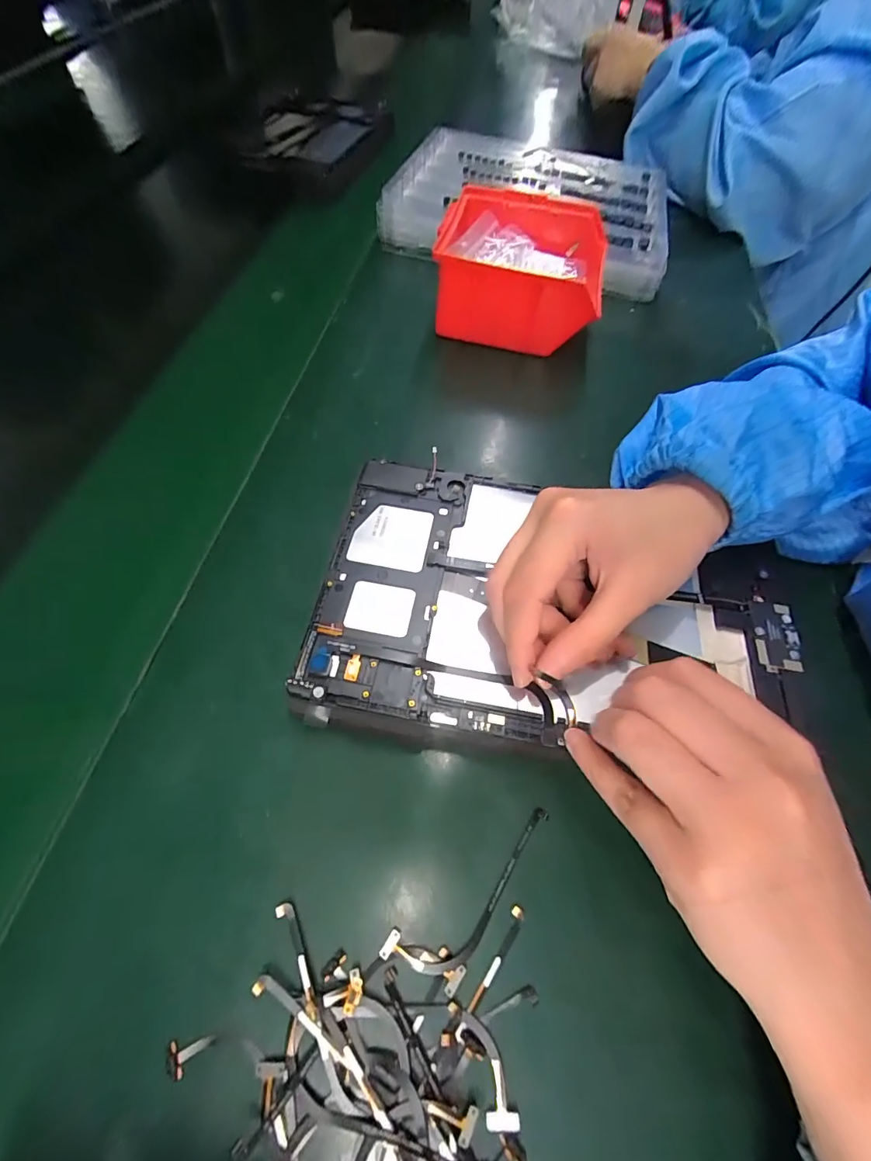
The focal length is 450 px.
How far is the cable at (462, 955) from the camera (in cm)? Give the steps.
Endpoints: (379, 957), (547, 814)
Physical size ≈ 9.5 cm
Apparent size = sqrt((547 - 379)^2 + (957 - 814)^2) = 221 px
Distance from the camera = focal length * physical size / apparent size = 450 * 9.5 / 221 = 19.3 cm
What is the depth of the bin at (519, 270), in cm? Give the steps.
Endpoints: (432, 255), (606, 255)
Physical size ≈ 15.0 cm
Apparent size = 606 - 432 = 174 px
Distance from the camera = focal length * physical size / apparent size = 450 * 15.0 / 174 = 38.8 cm
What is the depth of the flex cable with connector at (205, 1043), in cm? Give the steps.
Endpoints: (166, 1058), (264, 1054)
Physical size ≈ 3.6 cm
Apparent size = sqrt((264 - 166)^2 + (1058 - 1054)^2) = 98 px
Distance from the camera = focal length * physical size / apparent size = 450 * 3.6 / 98 = 16.5 cm
